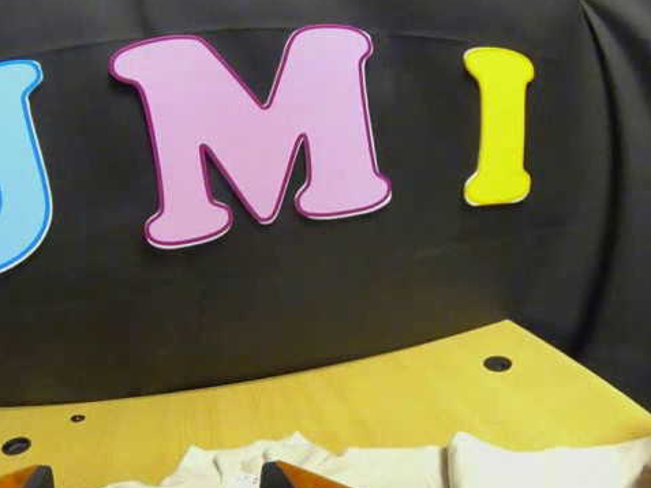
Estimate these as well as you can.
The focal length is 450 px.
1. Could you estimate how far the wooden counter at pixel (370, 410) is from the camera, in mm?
622mm
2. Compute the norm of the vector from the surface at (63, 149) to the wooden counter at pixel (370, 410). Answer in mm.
603mm
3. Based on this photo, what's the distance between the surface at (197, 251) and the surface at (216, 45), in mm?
317mm
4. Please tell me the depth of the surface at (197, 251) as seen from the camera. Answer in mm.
579mm
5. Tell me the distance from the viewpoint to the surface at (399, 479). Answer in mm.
456mm
